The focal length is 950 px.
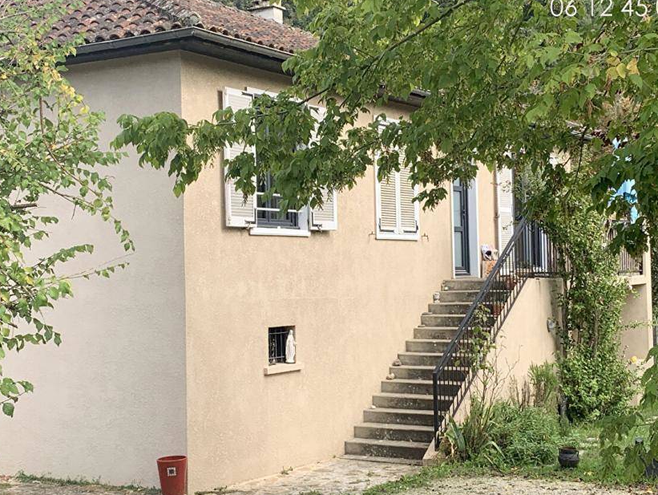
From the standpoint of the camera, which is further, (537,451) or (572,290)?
(572,290)

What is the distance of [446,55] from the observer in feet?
24.7

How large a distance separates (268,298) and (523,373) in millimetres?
5041

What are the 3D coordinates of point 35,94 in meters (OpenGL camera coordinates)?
(-2.12, 1.11, -6.90)

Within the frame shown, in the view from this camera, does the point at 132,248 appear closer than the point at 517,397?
Yes

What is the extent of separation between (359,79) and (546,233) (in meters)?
9.31

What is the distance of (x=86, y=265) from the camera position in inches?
455

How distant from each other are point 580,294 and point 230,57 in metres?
7.92

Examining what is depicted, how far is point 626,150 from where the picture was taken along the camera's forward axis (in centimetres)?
657

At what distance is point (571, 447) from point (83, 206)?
24.0 ft

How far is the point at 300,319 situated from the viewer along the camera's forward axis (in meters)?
12.7

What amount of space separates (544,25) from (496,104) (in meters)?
0.76

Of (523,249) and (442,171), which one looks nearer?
(442,171)

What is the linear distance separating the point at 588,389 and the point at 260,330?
257 inches

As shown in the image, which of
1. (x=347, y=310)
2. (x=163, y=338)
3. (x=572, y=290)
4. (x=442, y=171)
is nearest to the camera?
(x=442, y=171)

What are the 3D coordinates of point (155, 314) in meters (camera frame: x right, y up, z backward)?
(-2.03, -0.79, -11.11)

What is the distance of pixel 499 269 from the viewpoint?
14.8 metres

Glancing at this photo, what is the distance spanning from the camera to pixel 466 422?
483 inches

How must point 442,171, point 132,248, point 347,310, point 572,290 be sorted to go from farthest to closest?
1. point 572,290
2. point 347,310
3. point 442,171
4. point 132,248

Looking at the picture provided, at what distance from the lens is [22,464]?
39.0 ft

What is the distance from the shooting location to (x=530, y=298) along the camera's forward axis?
1540cm

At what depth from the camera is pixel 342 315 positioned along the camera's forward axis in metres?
13.5

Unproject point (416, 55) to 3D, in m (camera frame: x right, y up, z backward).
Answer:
(0.73, 1.60, -7.88)
